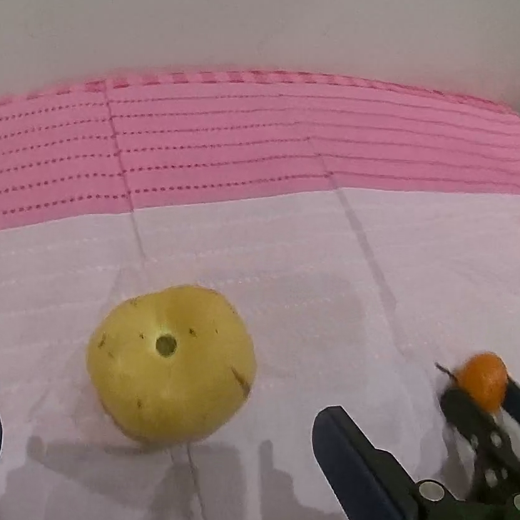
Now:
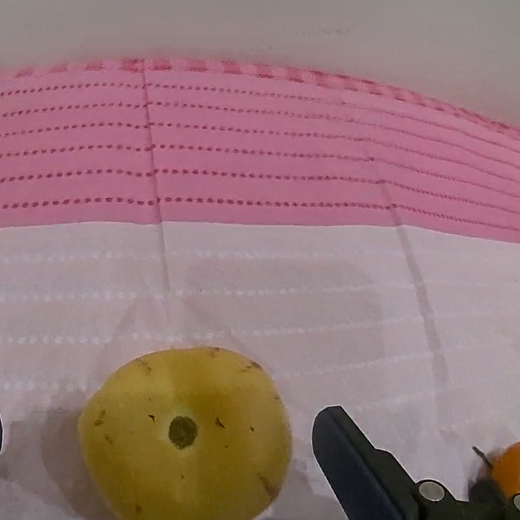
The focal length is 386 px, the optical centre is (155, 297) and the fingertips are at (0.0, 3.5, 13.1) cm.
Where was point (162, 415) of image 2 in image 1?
[149, 335]
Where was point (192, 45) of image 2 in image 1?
[148, 61]
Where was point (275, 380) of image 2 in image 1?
[239, 313]
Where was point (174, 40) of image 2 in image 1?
[133, 60]
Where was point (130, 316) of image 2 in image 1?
[118, 282]
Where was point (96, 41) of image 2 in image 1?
[63, 69]
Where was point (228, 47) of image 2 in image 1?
[179, 59]
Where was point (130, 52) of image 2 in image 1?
[94, 74]
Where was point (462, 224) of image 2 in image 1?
[402, 181]
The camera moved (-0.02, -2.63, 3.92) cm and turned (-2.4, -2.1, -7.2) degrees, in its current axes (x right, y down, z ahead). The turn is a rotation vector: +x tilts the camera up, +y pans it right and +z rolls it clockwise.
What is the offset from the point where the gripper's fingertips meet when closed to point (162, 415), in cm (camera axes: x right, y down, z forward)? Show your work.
In image 1: (149, 335)
Lens distortion: small
Corrected for the turn = (149, 335) rotated by (2.4, 2.1, 7.2) degrees = (159, 319)
Shift in y = 319 - 415 = -96 px
Pixels from centre = 319 - 297 = 22 px
Depth = (focal length · move down - pixels from centre · move ahead) / shift = (386 · (-2.63) - 22 · 3.92) / (-96) = (-1015.18 - 86.24) / (-96) = -1101.42 / (-96) = 11.5 cm
Right of the camera ≈ 0.2 cm
Down from the camera ≈ 3.7 cm
Offset = (right, down, depth) - fingertips = (0.2, 3.7, 11.5) - (0.0, 3.5, 13.1) = (0.2, 0.2, -1.6) cm
Would the fingertips close on that exact spot? yes
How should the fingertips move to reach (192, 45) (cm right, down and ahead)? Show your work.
In image 1: (148, 61)
Lens distortion: too large to triangulate
Estimated depth ≈ 23.2 cm
Right of the camera ≈ 2.7 cm
Down from the camera ≈ -18.0 cm
Offset = (right, down, depth) - fingertips = (2.7, -18.0, 23.2) - (0.0, 3.5, 13.1) = (2.7, -21.5, 10.1) cm
Would the fingertips close on that exact spot? no
